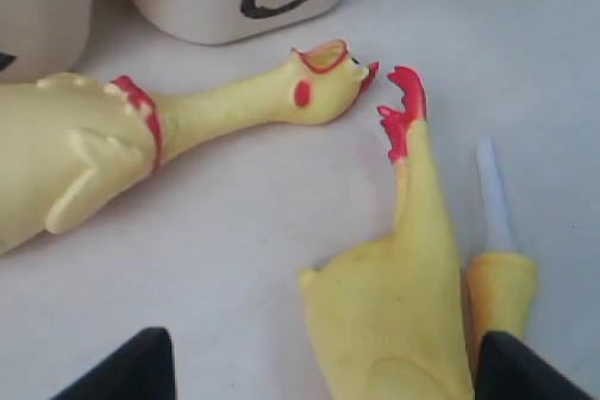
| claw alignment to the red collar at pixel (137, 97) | Left: 8.9 centimeters; up: 2.6 centimeters. |
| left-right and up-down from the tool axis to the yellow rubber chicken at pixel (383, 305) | Right: 2.6 centimeters; down: 5.8 centimeters. |
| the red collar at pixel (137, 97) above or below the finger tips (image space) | Above. |
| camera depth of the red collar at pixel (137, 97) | 27.7 centimeters. |
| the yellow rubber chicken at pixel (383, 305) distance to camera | 26.1 centimeters. |
